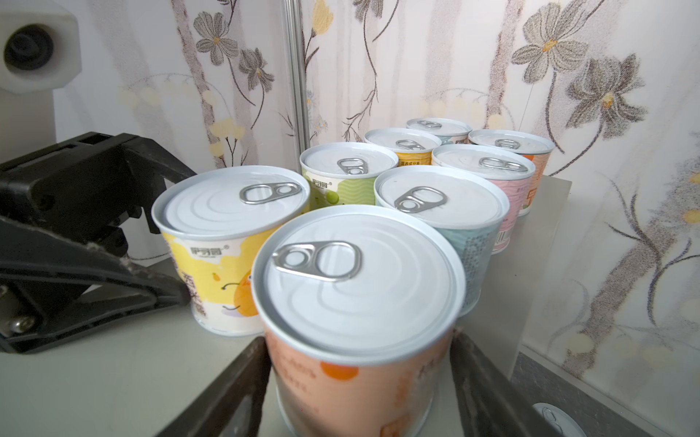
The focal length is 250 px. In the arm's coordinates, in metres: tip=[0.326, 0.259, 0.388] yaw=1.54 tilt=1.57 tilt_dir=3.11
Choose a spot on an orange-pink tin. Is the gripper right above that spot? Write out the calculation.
Orange-pink tin: at (358, 274)
Where the gripper would land: (356, 350)
Error right in the image ~ 0.001 m
Error up in the image ~ 0.009 m
Image right, in the arm's axes = (cos(yaw), sin(yaw)) = (cos(1.54), sin(1.54)) = (0.031, 1.000)
Image up, in the arm's axes = (-sin(yaw), cos(yaw)) = (-1.000, 0.031)
Move = error right * image right + error up * image up = 0.001 * (0.031, 1.000) + 0.009 * (-1.000, 0.031) = (-0.009, 0.001) m
Goal = tip + move = (0.326, 0.259) + (-0.009, 0.001) = (0.317, 0.260) m
Length of the move = sqrt((-0.009)**2 + 0.001**2) = 0.009 m
Lined up (within 0.02 m)? 0.009 < 0.02, so yes
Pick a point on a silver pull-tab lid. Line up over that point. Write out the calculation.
Silver pull-tab lid: at (307, 269)
Where the gripper would land: (356, 350)
Error right in the image ~ -0.018 m
Error up in the image ~ 0.010 m
Image right, in the arm's axes = (cos(yaw), sin(yaw)) = (cos(1.54), sin(1.54)) = (0.031, 1.000)
Image up, in the arm's axes = (-sin(yaw), cos(yaw)) = (-1.000, 0.031)
Move = error right * image right + error up * image up = -0.018 * (0.031, 1.000) + 0.010 * (-1.000, 0.031) = (-0.011, -0.018) m
Goal = tip + move = (0.326, 0.259) + (-0.011, -0.018) = (0.315, 0.241) m
Length of the move = sqrt((-0.011)**2 + (-0.018)**2) = 0.021 m
Lined up before the move (within 0.02 m)? 0.021 >= 0.02, so no
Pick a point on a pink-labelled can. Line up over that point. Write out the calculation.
Pink-labelled can: at (499, 166)
Where the gripper would land: (356, 350)
Error right in the image ~ 0.107 m
Error up in the image ~ 0.119 m
Image right, in the arm's axes = (cos(yaw), sin(yaw)) = (cos(1.54), sin(1.54)) = (0.031, 1.000)
Image up, in the arm's axes = (-sin(yaw), cos(yaw)) = (-1.000, 0.031)
Move = error right * image right + error up * image up = 0.107 * (0.031, 1.000) + 0.119 * (-1.000, 0.031) = (-0.116, 0.111) m
Goal = tip + move = (0.326, 0.259) + (-0.116, 0.111) = (0.210, 0.370) m
Length of the move = sqrt((-0.116)**2 + 0.111**2) = 0.161 m
Lined up before the move (within 0.02 m)? 0.161 >= 0.02, so no
